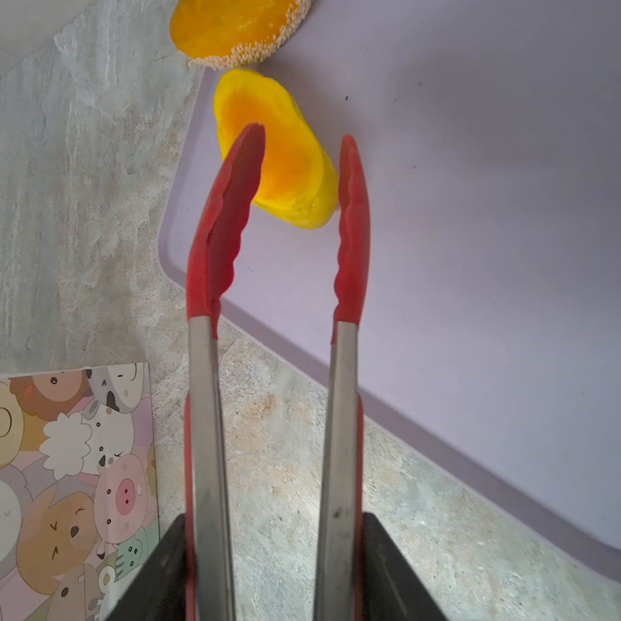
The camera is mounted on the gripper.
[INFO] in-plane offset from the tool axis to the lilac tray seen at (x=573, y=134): 5.6 in right, 3.6 in up
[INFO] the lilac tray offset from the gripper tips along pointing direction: 4.9 in
